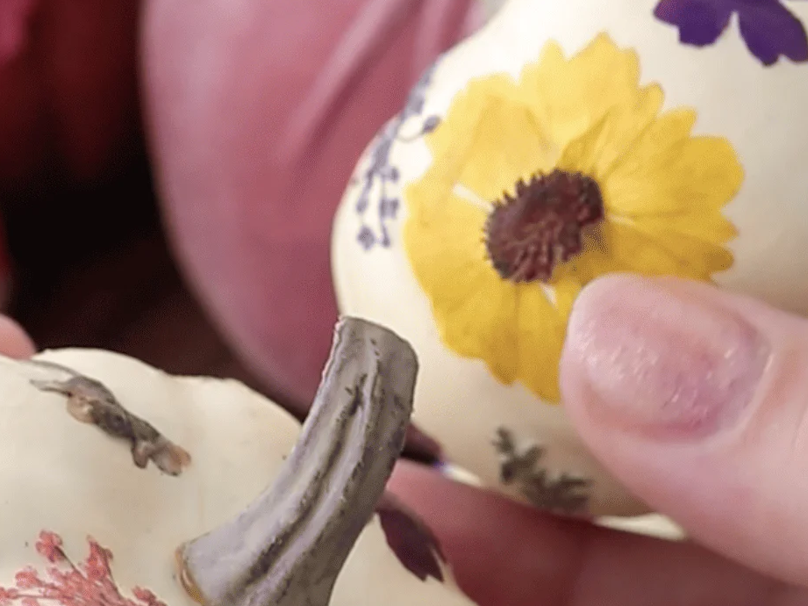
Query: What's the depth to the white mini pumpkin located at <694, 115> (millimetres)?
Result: 243mm, roughly.
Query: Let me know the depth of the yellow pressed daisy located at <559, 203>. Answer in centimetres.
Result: 25cm or so.
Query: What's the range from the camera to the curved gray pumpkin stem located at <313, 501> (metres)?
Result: About 0.22m from the camera.
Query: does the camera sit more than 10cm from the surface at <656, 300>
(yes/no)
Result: yes
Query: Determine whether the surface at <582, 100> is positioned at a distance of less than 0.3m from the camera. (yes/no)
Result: yes
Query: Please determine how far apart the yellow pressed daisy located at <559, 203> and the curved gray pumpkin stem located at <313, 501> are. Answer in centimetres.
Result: Roughly 4cm in a straight line.
